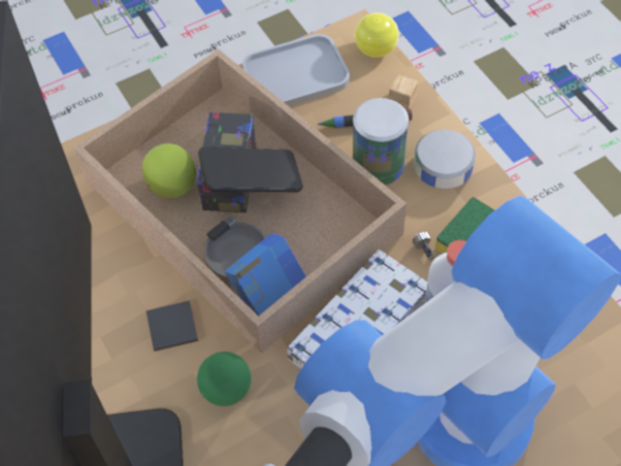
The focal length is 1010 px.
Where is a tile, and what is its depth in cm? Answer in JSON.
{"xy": [172, 325], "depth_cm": 130.2}
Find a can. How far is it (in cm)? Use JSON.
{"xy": [443, 159], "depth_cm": 140.2}
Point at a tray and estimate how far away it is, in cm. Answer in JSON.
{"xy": [299, 69], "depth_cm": 154.1}
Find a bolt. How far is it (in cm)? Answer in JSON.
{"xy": [423, 244], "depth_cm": 135.0}
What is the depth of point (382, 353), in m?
1.025
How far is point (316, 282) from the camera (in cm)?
126.7
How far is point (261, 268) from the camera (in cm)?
127.8
